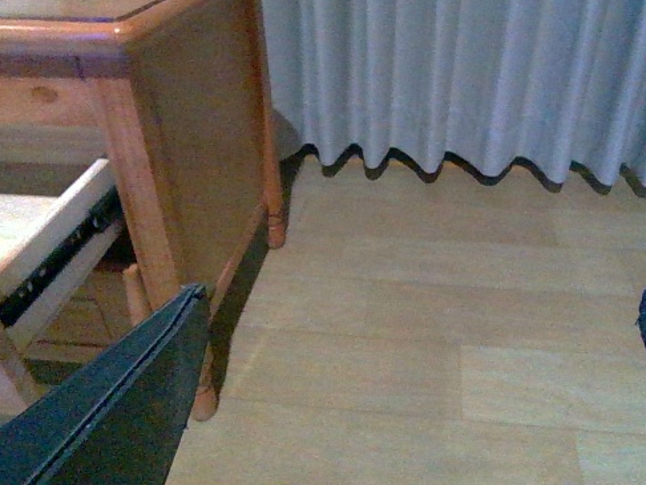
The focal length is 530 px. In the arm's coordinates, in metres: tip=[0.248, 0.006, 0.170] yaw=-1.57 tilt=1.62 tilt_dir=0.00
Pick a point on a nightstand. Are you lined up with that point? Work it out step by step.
Nightstand: pixel (153, 8)
Spot straight below the gripper: below the picture
Offset right in the picture ≈ -0.203 m
Offset up in the picture ≈ 0.397 m
Picture right, in the arm's axes = (cos(yaw), sin(yaw)) = (cos(-1.57), sin(-1.57)) = (0.001, -1.000)
Picture up, in the arm's axes = (-sin(yaw), cos(yaw)) = (1.000, 0.001)
Move = offset right × picture right + offset up × picture up = -0.203 × (0.001, -1.000) + 0.397 × (1.000, 0.001) = (0.397, 0.203) m
Goal = tip + move = (0.248, 0.006) + (0.397, 0.203) = (0.645, 0.209) m
Distance to move = √(0.397² + 0.203²) = 0.446 m
Lined up (within 0.02 m)? 0.446 ≥ 0.02, so no
